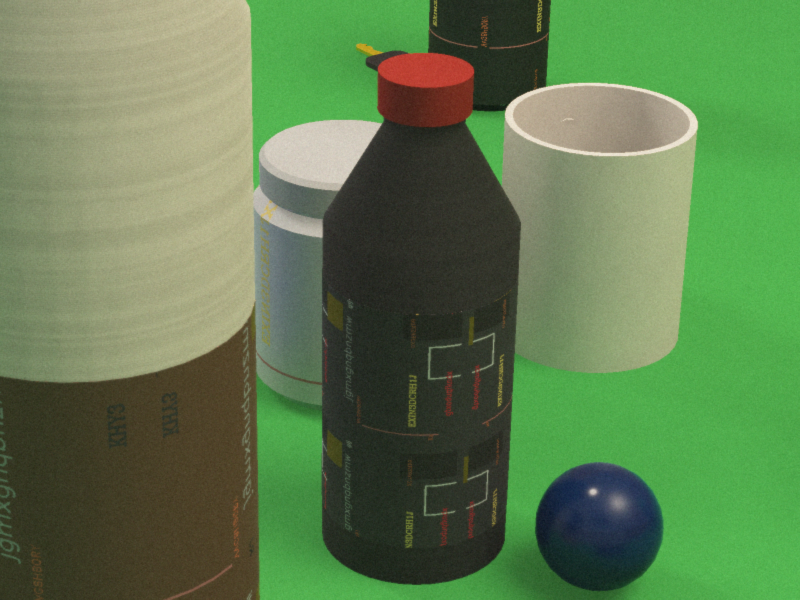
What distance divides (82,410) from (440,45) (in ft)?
1.928

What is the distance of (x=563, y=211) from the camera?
0.792m

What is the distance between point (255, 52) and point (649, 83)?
21.8 cm

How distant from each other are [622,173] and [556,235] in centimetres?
3.7

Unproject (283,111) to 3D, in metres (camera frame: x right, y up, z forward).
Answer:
(-0.060, 0.097, 1.060)

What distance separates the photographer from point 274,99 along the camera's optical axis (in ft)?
3.524

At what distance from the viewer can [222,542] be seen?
1.768 feet

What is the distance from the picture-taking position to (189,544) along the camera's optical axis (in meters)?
0.529

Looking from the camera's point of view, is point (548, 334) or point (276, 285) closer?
point (276, 285)

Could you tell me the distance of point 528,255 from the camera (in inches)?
31.89

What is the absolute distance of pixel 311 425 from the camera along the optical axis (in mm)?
780

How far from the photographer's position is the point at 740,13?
1209 millimetres

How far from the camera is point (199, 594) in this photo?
0.538 meters

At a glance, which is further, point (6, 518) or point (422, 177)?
point (422, 177)

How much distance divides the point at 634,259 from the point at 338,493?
17.8 centimetres

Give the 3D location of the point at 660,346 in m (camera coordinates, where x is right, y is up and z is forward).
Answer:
(0.105, -0.019, 0.828)

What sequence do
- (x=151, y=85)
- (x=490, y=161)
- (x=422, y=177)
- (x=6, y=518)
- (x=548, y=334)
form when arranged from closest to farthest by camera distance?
(x=151, y=85)
(x=6, y=518)
(x=422, y=177)
(x=548, y=334)
(x=490, y=161)
